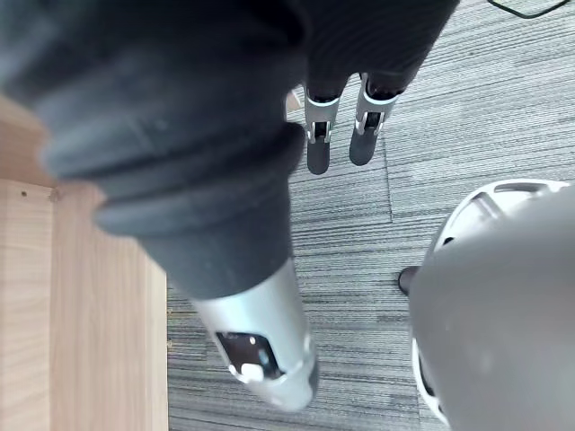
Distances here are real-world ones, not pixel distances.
**Measure the straight-line distance from pixel (485, 65) to pixel (143, 215).**
70.7 cm.

**Distance of pixel (460, 115) from the lens?**
53.1 cm.

**Say the depth of pixel (153, 377).**
66.4 cm.

**Estimate how far from the lens pixel (143, 215) is.**
5.1 cm.

**Depth reading at pixel (485, 65)?**
52.3 cm.

**Is pixel (546, 99) in front of pixel (42, 339), as seen from the camera?**
Yes.

**At what distance from the camera does pixel (568, 157) appear?**
46.8 cm.

